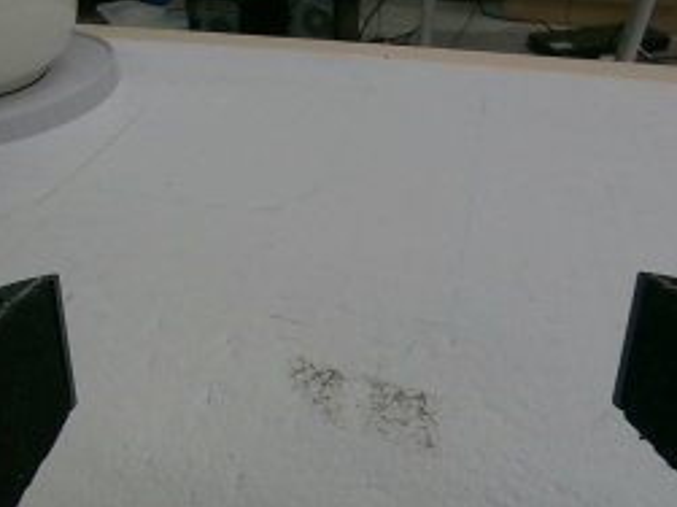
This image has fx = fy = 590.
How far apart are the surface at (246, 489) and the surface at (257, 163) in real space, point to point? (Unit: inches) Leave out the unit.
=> 7.3
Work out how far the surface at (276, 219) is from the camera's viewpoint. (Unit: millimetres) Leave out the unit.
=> 271
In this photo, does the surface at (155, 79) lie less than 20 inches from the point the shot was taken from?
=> yes
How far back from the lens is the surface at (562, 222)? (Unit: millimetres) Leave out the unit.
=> 274
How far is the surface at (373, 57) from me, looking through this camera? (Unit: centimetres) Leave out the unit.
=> 41.9
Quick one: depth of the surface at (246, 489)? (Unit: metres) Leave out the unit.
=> 0.167
